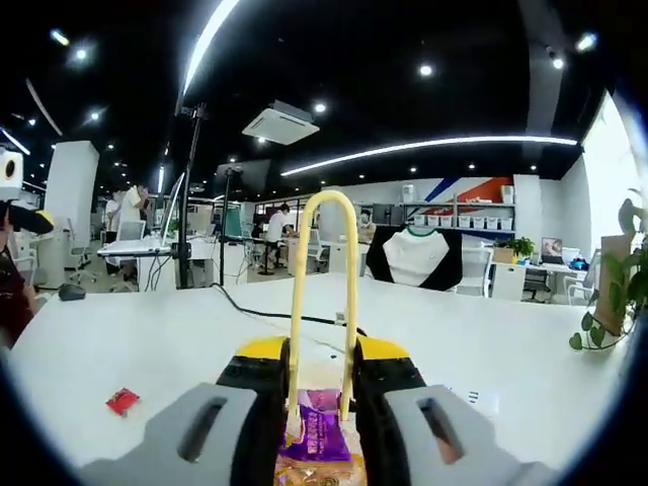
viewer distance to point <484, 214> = 3483 millimeters
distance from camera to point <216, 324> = 364 millimeters
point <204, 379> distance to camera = 198 millimeters
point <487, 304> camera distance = 512 millimeters
